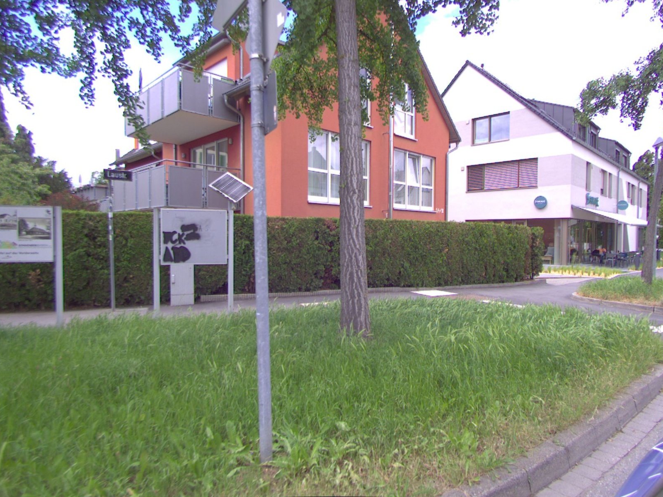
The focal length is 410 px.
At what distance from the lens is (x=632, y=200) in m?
35.0

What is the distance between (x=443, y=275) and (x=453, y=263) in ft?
1.44

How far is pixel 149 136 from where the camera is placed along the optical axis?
4.92m

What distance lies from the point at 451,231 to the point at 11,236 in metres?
9.63

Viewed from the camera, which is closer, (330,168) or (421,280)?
(421,280)

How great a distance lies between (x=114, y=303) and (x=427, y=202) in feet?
42.7

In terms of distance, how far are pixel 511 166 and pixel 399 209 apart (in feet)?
43.8

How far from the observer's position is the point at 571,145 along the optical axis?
74.8 ft

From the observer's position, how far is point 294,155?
12.1 m

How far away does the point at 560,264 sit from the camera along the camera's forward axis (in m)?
22.4

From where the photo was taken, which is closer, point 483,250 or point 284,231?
point 284,231

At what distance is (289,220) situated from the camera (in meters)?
9.72

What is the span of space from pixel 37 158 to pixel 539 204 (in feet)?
148

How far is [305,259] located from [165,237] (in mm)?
4010

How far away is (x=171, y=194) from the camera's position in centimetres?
1174

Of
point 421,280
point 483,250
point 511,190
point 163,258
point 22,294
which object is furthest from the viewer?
point 511,190

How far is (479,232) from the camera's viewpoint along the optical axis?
38.7 ft

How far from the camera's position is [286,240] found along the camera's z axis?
964 cm

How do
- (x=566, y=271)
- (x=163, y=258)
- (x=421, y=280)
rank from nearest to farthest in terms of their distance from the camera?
(x=163, y=258), (x=421, y=280), (x=566, y=271)

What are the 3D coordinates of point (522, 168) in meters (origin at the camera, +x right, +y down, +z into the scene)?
(11.66, -4.70, 24.88)

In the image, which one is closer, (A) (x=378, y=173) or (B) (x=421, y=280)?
(B) (x=421, y=280)

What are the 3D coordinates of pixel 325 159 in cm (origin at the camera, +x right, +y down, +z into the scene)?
(-17, -279, 1335)

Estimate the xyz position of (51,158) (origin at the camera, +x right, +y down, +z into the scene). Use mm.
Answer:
(-29038, -9007, 42900)
